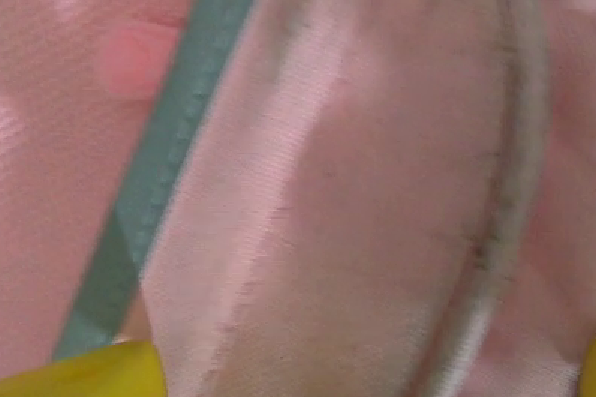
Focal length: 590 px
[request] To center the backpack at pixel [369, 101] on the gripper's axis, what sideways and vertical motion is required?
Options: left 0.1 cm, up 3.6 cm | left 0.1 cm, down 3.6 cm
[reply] left 0.1 cm, up 3.6 cm
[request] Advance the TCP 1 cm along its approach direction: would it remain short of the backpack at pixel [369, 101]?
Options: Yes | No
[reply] Yes
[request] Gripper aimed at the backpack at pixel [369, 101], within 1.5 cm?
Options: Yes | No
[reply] No
